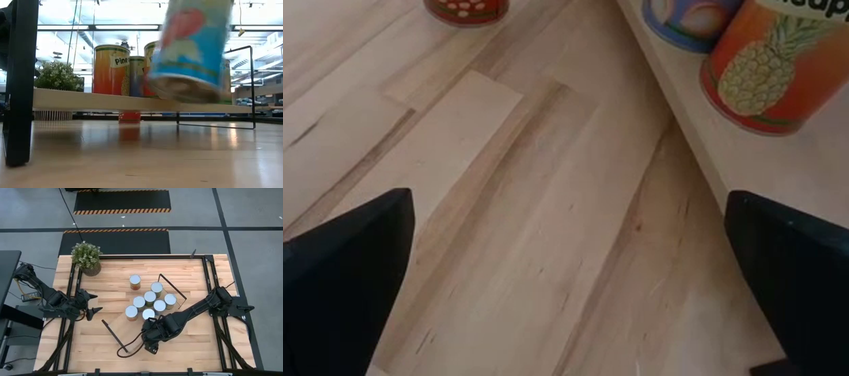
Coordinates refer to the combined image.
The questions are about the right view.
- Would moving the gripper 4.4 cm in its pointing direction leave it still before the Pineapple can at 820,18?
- Yes.
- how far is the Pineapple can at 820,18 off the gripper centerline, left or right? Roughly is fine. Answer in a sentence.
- Centering the tool tip on the Pineapple can at 820,18 calls for a sideways translation of 11 cm right.
